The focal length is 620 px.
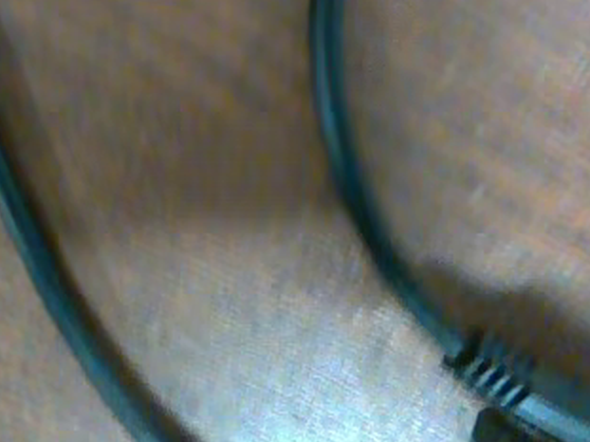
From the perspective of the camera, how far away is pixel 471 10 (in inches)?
4.67

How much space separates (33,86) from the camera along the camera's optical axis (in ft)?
0.341

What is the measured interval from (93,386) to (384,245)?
6.2cm

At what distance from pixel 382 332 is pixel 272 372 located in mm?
23

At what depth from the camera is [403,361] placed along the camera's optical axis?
0.127 metres

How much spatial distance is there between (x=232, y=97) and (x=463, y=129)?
4.4 centimetres

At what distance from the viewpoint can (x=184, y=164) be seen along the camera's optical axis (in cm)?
11.2

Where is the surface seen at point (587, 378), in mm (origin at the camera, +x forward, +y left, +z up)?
(135, -56, -31)

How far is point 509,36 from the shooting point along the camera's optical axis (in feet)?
0.396

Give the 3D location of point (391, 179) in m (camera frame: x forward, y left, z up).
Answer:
(0.120, -0.017, 0.008)

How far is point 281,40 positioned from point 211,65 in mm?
13

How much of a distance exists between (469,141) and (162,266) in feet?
0.203

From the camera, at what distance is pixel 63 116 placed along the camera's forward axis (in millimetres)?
106

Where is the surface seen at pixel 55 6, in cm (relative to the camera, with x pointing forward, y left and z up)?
(10.3, 4.2, 3.8)

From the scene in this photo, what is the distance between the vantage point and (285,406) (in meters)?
0.123

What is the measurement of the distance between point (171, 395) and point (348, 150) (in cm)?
5.8

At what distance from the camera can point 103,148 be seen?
108mm

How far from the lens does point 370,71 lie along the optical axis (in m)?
0.116
